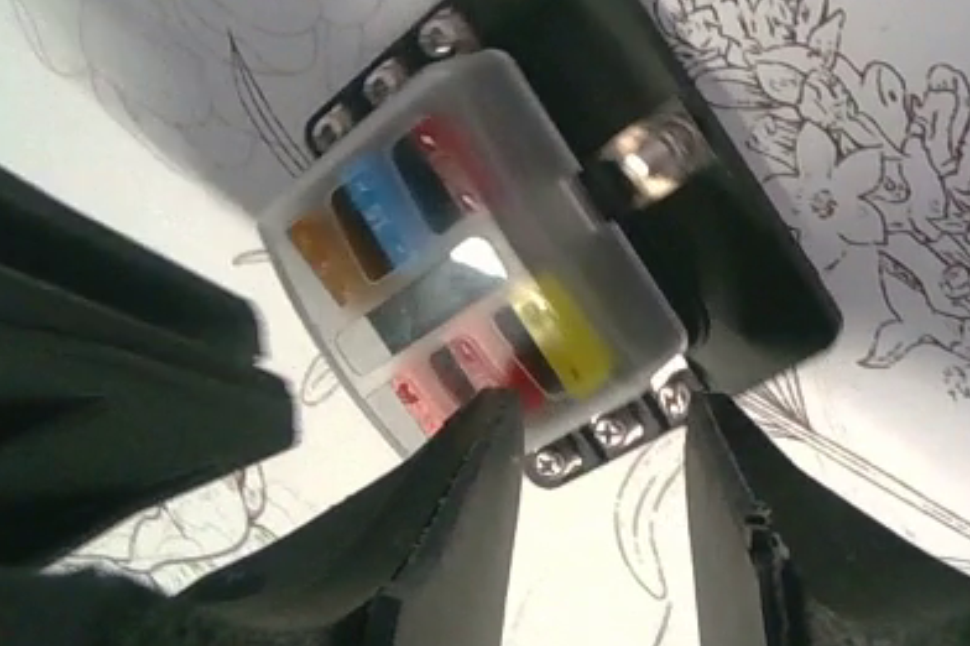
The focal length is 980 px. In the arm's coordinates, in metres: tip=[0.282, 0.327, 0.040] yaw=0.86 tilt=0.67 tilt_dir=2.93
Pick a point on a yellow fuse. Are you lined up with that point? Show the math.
Yellow fuse: at (555, 325)
Going straight down, the gripper lands at: (582, 409)
Offset right in the picture ≈ -0.005 m
Offset up in the picture ≈ 0.013 m
Picture right, in the arm's axes = (cos(yaw), sin(yaw)) = (cos(0.86), sin(0.86)) = (0.652, 0.758)
Picture up, in the arm's axes = (-sin(yaw), cos(yaw)) = (-0.758, 0.652)
Move = offset right × picture right + offset up × picture up = -0.005 × (0.652, 0.758) + 0.013 × (-0.758, 0.652) = (-0.013, 0.005) m
Goal = tip + move = (0.282, 0.327) + (-0.013, 0.005) = (0.269, 0.332) m
Length of the move = √((-0.013)² + 0.005²) = 0.014 m
Lined up (within 0.02 m)? 0.014 < 0.02, so yes
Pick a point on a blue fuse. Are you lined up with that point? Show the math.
Blue fuse: at (374, 191)
Going straight down, the gripper lands at: (582, 409)
Offset right in the picture ≈ -0.035 m
Offset up in the picture ≈ 0.032 m
Picture right, in the arm's axes = (cos(yaw), sin(yaw)) = (cos(0.86), sin(0.86)) = (0.652, 0.758)
Picture up, in the arm's axes = (-sin(yaw), cos(yaw)) = (-0.758, 0.652)
Move = offset right × picture right + offset up × picture up = -0.035 × (0.652, 0.758) + 0.032 × (-0.758, 0.652) = (-0.047, -0.006) m
Goal = tip + move = (0.282, 0.327) + (-0.047, -0.006) = (0.235, 0.321) m
Length of the move = √((-0.047)² + (-0.006)²) = 0.047 m
Lined up (within 0.02 m)? 0.047 ≥ 0.02, so no
